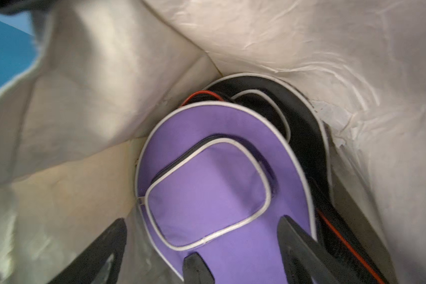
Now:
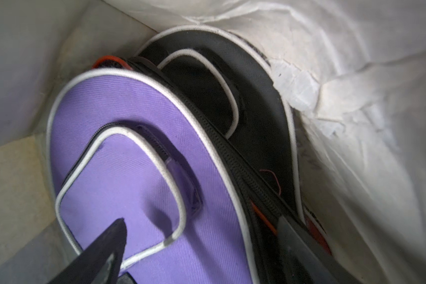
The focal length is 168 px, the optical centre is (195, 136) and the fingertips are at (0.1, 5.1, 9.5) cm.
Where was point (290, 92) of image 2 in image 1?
[330, 118]
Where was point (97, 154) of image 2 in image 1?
[199, 155]
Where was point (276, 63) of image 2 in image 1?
[317, 103]
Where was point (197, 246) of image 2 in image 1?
[271, 222]
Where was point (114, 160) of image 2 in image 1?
[214, 160]
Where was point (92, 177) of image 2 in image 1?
[187, 172]
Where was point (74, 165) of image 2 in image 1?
[173, 162]
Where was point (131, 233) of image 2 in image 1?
[216, 214]
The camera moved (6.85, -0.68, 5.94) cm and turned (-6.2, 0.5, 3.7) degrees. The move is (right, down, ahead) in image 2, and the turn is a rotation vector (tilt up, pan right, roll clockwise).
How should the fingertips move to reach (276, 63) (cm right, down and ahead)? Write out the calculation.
Same point in image 1: (317, 103)
Lens distortion: small
Without the rotation = (317, 103) rotated by (6.2, -0.5, -3.7) degrees = (315, 76)
Parallax in x = 315 - 276 = 39 px
Pixels from centre = 315 - 195 = 120 px
Depth = (focal length * move right - pixels from centre * move ahead) / parallax = (168 * 6.85 - 120 * 5.94) / 39 = (1150.8 - 712.8) / 39 = 438 / 39 = 11.2 cm
Right of the camera ≈ 5.4 cm
Down from the camera ≈ -4.5 cm
Offset = (right, down, depth) - fingertips = (5.4, -4.5, 11.2) - (0.1, 5.1, 9.5) = (5.3, -9.6, 1.7) cm
Between the fingers? no
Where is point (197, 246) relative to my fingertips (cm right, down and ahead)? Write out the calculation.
Same point in image 1: (271, 222)
Lens distortion: small
Without the rotation = (271, 222) rotated by (6.2, -0.5, -3.7) degrees = (270, 195)
Parallax in x = 270 - 197 = 73 px
Pixels from centre = 270 - 195 = 75 px
Depth = (focal length * move right - pixels from centre * move ahead) / parallax = (168 * 6.85 - 75 * 5.94) / 73 = (1150.8 - 445.5) / 73 = 705.3 / 73 = 9.7 cm
Right of the camera ≈ 0.1 cm
Down from the camera ≈ 5.9 cm
Offset = (right, down, depth) - fingertips = (0.1, 5.9, 9.7) - (0.1, 5.1, 9.5) = (0.0, 0.8, 0.2) cm
Between the fingers? yes
